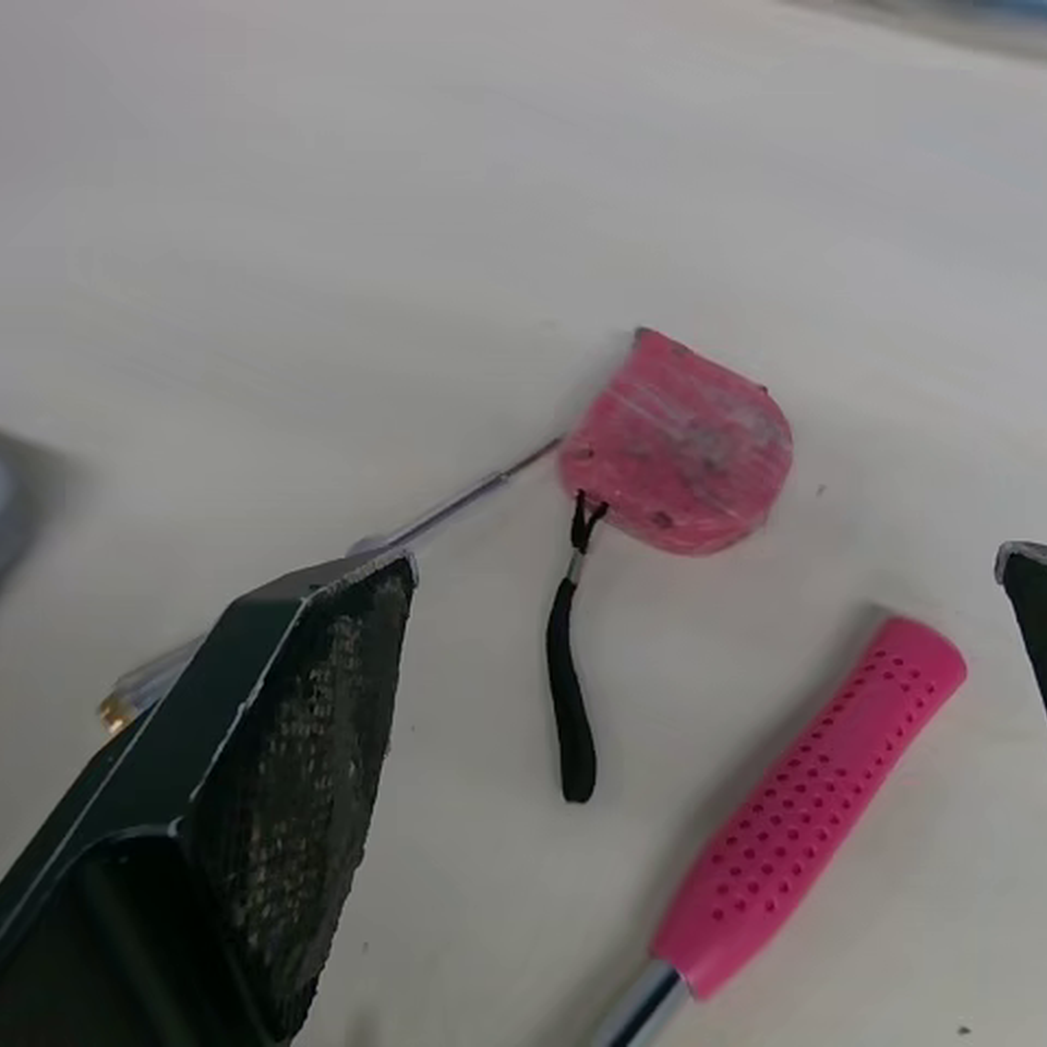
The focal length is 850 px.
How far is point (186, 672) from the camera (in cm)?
6.5
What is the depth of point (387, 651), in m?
0.090
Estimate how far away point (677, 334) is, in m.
0.265
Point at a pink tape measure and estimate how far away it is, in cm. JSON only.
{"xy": [672, 463], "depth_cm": 22.6}
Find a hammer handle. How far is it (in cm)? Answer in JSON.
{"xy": [799, 829], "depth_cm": 18.0}
